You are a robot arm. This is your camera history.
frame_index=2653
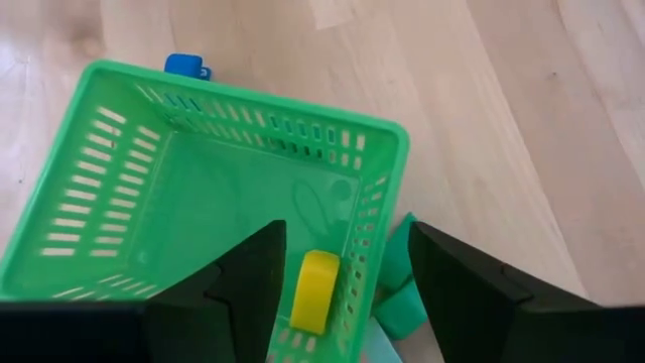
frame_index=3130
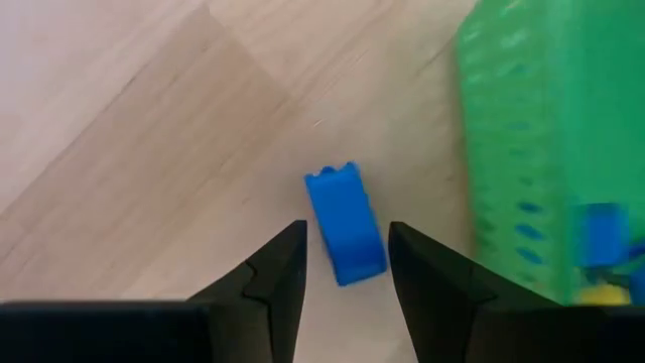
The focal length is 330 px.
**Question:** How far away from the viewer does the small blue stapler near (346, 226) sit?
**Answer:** 10.3 cm

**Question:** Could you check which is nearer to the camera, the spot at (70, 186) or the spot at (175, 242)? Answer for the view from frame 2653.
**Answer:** the spot at (70, 186)

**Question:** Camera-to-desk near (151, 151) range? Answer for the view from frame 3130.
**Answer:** 10.8 cm

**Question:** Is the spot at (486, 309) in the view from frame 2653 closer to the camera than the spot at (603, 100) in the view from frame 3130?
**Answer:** yes

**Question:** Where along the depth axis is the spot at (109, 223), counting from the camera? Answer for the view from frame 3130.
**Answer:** 11.0 cm

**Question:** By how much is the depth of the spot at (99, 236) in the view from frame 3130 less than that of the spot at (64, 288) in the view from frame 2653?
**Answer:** 4.3 cm

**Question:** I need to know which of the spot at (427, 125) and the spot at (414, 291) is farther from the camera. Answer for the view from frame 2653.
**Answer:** the spot at (427, 125)

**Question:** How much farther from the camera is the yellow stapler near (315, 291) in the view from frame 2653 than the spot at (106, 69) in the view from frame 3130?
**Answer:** 4.9 cm

